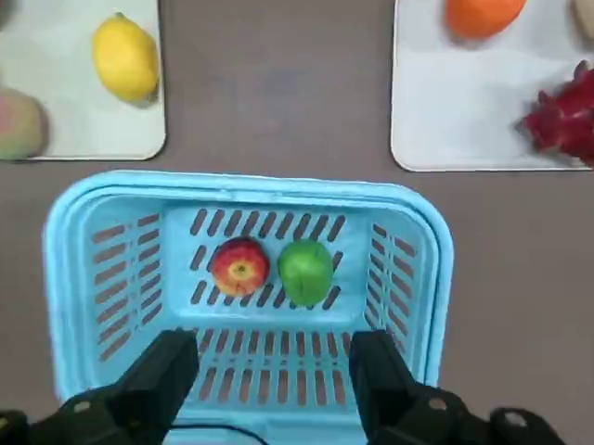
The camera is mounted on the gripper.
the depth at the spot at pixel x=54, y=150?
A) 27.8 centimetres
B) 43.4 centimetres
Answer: B)
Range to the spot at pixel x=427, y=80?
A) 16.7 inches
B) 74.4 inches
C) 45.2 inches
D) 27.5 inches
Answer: A)
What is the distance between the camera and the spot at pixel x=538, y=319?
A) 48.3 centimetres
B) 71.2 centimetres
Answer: A)
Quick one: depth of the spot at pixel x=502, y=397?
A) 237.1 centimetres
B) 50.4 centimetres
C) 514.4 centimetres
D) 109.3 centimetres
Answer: B)
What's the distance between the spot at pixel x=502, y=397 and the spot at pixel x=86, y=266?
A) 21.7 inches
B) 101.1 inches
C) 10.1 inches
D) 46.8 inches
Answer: A)
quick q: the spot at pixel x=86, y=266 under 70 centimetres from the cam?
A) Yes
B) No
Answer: A)
